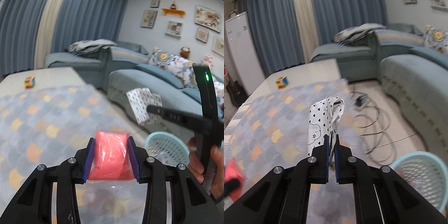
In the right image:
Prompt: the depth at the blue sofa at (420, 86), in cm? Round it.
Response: It's 52 centimetres away.

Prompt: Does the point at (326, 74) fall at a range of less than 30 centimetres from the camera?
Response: nope

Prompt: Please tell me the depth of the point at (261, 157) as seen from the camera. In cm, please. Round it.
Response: Its depth is about 25 centimetres.

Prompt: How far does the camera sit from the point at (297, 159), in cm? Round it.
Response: About 24 centimetres from the camera.

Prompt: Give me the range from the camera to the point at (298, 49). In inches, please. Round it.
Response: I'd estimate 70 inches.

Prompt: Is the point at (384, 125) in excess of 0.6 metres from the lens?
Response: yep

